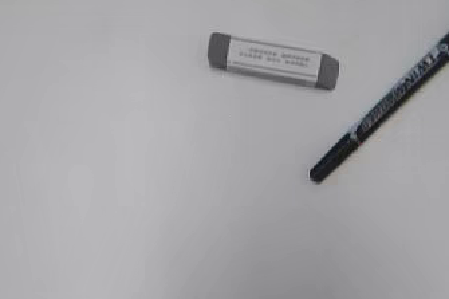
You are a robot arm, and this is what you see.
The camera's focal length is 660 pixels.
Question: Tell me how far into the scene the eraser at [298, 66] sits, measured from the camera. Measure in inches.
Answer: 13

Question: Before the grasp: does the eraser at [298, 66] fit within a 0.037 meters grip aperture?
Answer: yes

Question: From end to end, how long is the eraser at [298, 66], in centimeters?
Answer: 7

